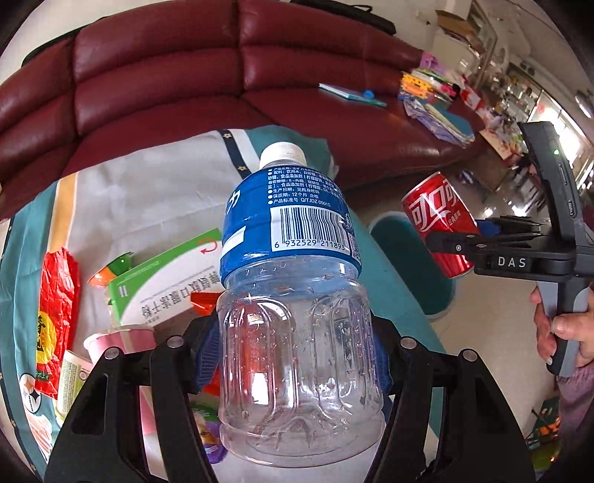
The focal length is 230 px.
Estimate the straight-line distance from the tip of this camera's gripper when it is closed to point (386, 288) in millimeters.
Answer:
189

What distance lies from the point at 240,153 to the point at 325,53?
95.0 centimetres

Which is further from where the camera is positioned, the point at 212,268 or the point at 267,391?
the point at 212,268

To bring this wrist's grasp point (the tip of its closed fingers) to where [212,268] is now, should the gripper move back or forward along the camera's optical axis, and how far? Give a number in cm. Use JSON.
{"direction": "forward", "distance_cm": 9.0}

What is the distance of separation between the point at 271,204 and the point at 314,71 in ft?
3.656

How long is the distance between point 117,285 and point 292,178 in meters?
0.215

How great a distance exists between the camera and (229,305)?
8.8cm

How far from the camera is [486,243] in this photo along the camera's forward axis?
11.4cm

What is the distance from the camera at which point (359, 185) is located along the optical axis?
68.0cm

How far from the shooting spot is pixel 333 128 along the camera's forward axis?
2.132ft

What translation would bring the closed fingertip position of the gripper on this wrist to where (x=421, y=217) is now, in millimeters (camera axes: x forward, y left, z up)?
(55, -121, 57)

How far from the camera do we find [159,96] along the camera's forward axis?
615 millimetres

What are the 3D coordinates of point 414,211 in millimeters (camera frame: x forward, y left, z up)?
(189, -117, 29)

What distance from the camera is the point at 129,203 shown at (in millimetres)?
287

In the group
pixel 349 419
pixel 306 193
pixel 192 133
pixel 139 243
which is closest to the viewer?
pixel 349 419

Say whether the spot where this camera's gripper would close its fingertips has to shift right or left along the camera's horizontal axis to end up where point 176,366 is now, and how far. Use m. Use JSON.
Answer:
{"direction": "left", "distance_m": 0.038}

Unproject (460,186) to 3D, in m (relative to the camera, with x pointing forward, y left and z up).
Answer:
(1.500, -1.446, 0.468)

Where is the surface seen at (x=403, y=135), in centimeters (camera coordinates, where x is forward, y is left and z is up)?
(76.0, -45.4, 42.7)

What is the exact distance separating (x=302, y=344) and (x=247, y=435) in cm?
4.1

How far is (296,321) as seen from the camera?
7.5cm

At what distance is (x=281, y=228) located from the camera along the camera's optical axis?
0.087 meters

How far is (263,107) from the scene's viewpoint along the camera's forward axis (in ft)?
2.313

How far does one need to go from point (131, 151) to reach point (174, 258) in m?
0.470

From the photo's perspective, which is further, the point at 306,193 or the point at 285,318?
the point at 306,193

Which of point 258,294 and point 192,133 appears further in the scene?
point 192,133

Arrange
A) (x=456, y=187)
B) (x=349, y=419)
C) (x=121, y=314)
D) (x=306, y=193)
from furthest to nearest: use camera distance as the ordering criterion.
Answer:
(x=456, y=187) → (x=121, y=314) → (x=306, y=193) → (x=349, y=419)

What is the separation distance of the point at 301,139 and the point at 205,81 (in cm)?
53.7
